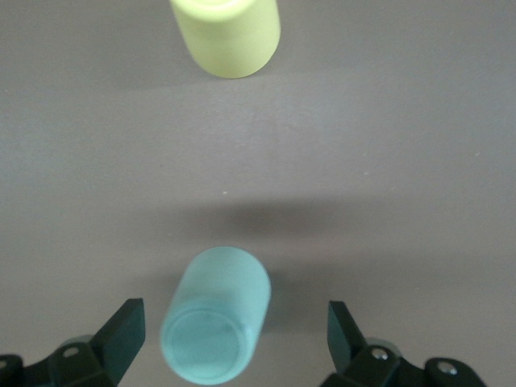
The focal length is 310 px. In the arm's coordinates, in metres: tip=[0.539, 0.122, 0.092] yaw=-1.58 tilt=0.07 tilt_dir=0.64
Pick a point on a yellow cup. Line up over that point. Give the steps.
Yellow cup: at (230, 35)
Spot straight below the gripper: (248, 270)
Error right in the image ≈ -0.005 m
Error up in the image ≈ 0.153 m
Image right, in the arm's axes = (cos(yaw), sin(yaw)) = (cos(-1.58), sin(-1.58)) = (-0.009, -1.000)
Image up, in the arm's axes = (-sin(yaw), cos(yaw)) = (1.000, -0.009)
Move = error right * image right + error up * image up = -0.005 * (-0.009, -1.000) + 0.153 * (1.000, -0.009) = (0.153, 0.004) m
Goal = tip + move = (0.539, 0.122) + (0.153, 0.004) = (0.692, 0.126) m
Distance to move = sqrt(0.153^2 + 0.004^2) = 0.153 m
Lined up before moving (within 0.02 m)? 0.153 >= 0.02, so no
